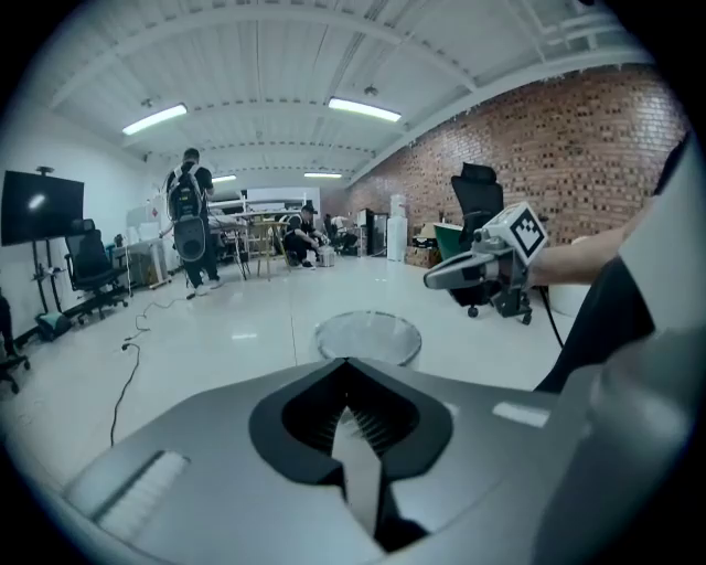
- lens-to-spot at pixel (301, 256) distance (meters): 2.76
- the wastebasket seen at (367, 338) observed depth (meters): 0.40
- the spot at pixel (239, 291) or the spot at pixel (481, 206) farther away: spot at pixel (239, 291)
- true distance the wastebasket seen at (367, 338) to the spot at pixel (286, 162) (meters): 5.58
